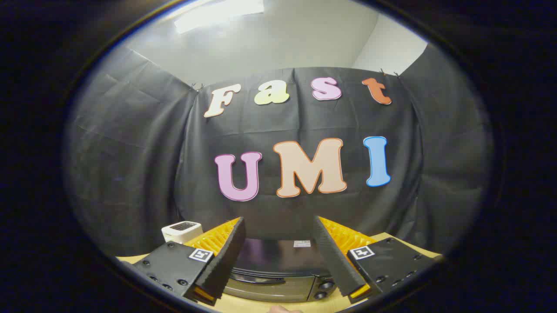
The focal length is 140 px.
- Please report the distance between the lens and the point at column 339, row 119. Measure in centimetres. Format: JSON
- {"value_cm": 70.4}
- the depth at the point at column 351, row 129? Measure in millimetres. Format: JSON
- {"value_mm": 682}
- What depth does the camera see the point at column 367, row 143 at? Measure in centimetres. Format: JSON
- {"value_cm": 65.4}
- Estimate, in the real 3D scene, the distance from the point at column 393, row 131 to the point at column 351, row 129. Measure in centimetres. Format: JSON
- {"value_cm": 29.3}
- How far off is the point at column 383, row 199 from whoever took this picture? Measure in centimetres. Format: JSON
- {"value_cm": 60.1}
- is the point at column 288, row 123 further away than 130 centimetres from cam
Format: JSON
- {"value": false}
